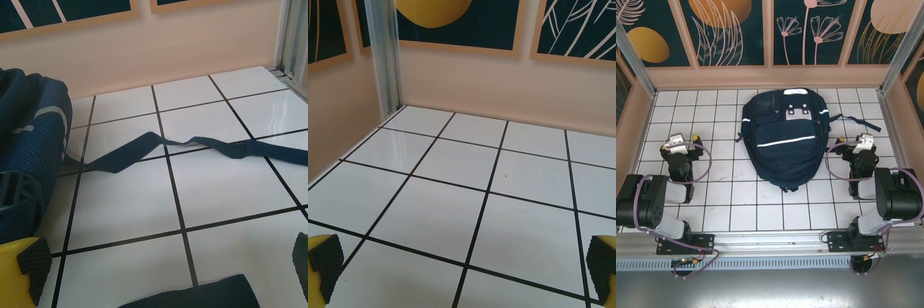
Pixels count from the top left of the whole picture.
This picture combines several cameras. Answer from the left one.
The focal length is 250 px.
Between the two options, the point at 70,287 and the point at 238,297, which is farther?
the point at 70,287

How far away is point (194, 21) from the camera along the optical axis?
16.62 inches

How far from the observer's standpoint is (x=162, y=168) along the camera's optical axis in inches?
10.61

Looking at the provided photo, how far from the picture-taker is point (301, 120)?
0.974 ft

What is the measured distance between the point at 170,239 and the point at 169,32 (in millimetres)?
356

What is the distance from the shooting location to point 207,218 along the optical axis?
21.2 centimetres

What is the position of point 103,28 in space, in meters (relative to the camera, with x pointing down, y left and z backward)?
(-0.204, 0.082, -0.418)

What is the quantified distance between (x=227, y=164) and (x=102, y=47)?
0.307m

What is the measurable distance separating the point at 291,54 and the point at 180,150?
0.312m

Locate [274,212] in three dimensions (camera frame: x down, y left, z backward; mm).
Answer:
(49, -100, -205)

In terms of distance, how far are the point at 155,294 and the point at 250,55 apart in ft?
1.444

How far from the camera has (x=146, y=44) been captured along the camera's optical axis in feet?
1.434

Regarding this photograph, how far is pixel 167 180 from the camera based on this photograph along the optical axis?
0.836 ft

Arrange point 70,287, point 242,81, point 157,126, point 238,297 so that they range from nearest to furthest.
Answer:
point 238,297 → point 70,287 → point 157,126 → point 242,81

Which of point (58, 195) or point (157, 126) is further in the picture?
point (157, 126)

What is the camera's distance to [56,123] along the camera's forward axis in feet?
0.710

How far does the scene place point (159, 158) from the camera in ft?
0.930
